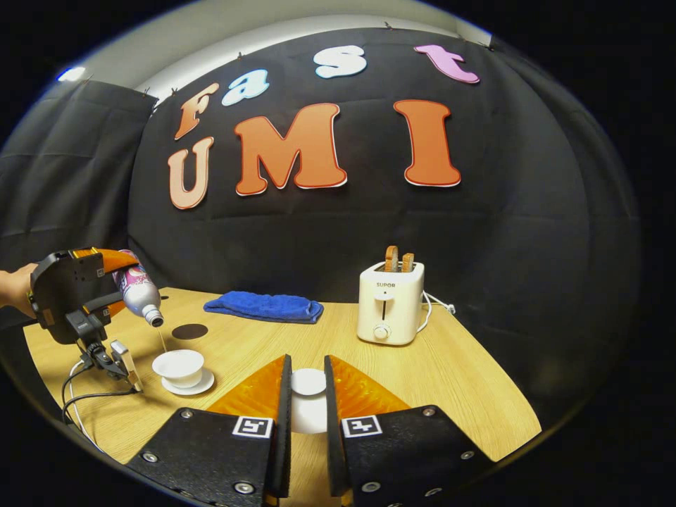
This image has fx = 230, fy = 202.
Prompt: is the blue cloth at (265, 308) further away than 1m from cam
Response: No

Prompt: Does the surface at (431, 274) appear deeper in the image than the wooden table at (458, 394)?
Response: Yes

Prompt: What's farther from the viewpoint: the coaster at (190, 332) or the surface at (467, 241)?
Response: The surface at (467, 241)

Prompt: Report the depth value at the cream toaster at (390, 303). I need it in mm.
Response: Roughly 386mm

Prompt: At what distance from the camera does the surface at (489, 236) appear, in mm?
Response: Roughly 507mm

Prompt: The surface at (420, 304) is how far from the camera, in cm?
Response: Roughly 41.3cm

